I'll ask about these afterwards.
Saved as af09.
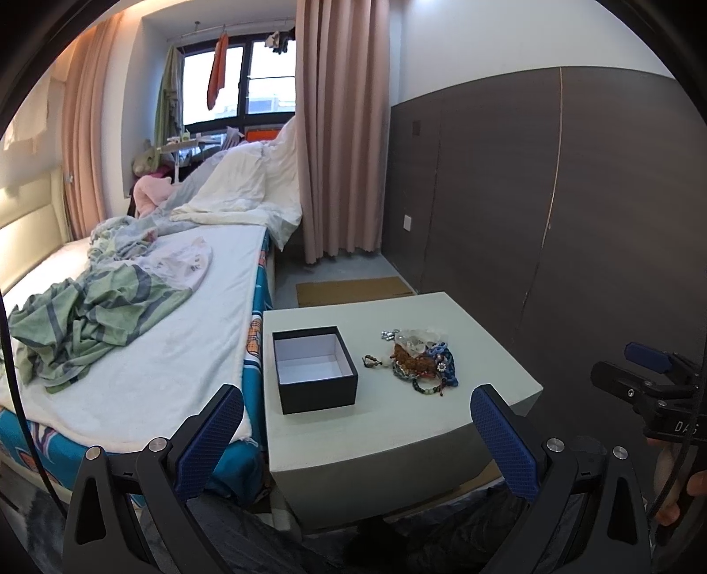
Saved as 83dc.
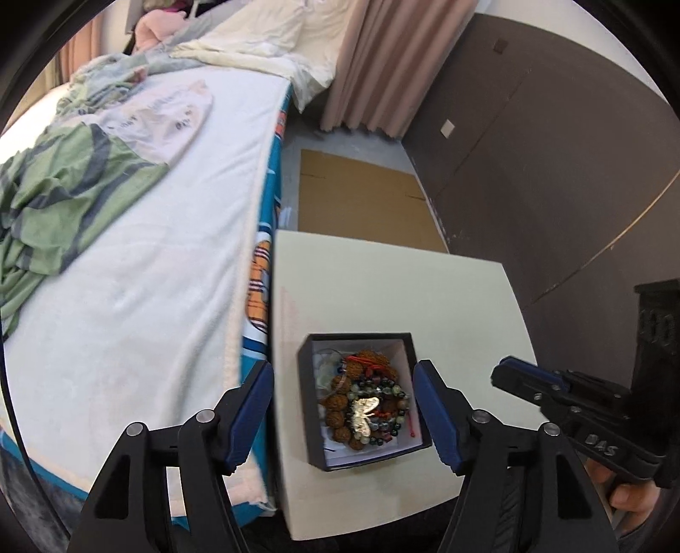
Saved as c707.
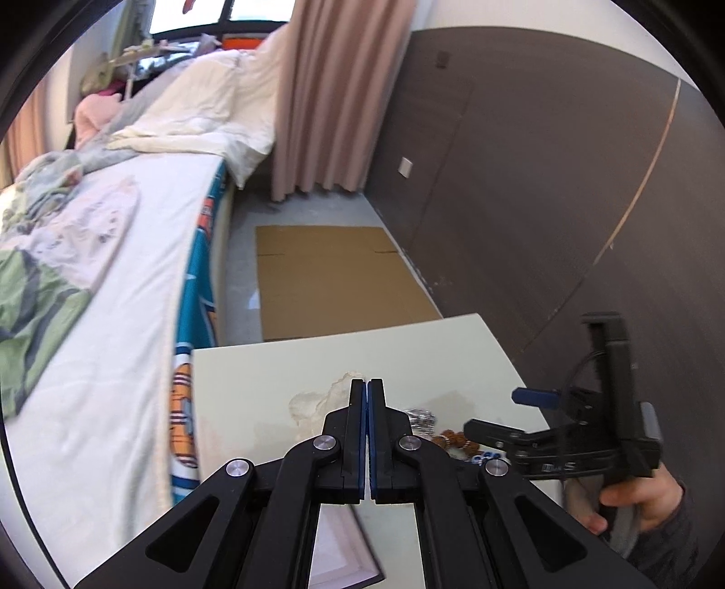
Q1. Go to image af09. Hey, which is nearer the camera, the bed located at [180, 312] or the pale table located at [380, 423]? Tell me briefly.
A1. The pale table.

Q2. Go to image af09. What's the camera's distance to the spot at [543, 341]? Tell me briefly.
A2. That's 0.721 m.

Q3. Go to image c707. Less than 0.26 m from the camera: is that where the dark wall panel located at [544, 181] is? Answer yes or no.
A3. No

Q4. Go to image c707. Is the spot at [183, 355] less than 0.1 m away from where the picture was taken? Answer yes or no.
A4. No

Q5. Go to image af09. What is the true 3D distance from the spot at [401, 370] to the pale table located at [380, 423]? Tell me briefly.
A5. It's about 0.109 m.

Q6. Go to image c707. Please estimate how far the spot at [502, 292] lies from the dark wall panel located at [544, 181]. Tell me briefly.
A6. It's about 0.380 m.

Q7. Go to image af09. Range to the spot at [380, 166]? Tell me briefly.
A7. The depth is 1.750 m.

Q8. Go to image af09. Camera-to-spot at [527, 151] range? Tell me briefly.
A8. 0.657 m or so.

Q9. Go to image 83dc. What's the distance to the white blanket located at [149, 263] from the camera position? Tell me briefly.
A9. About 0.248 m.

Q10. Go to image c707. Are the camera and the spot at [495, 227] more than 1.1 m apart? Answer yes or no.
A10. No

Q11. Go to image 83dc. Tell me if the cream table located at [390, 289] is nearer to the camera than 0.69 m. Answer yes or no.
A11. Yes

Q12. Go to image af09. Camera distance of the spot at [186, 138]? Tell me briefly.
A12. It's roughly 1.479 m from the lens.

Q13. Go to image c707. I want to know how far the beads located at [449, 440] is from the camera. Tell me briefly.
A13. Estimated at 0.280 m.

